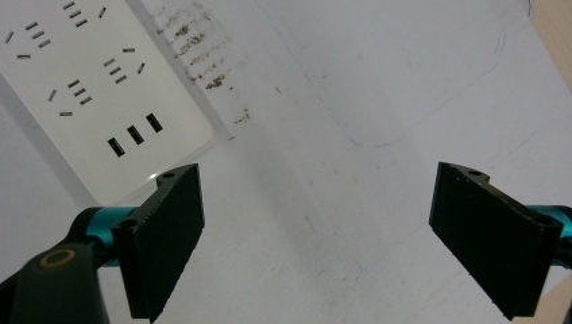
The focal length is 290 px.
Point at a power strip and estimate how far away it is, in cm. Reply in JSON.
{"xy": [87, 70], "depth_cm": 18.2}
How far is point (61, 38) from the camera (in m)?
0.181
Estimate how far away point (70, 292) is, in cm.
5.0
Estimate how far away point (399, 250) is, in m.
0.235
